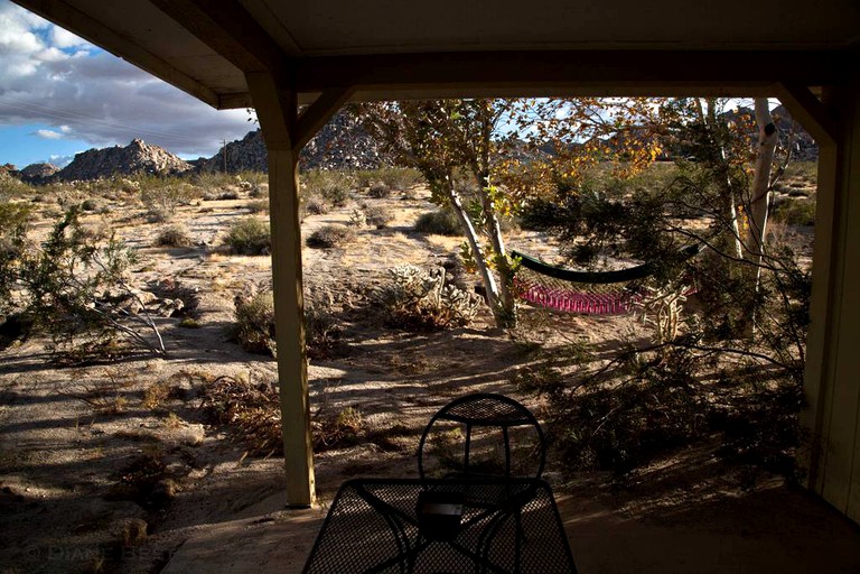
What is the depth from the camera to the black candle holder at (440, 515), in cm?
171.8
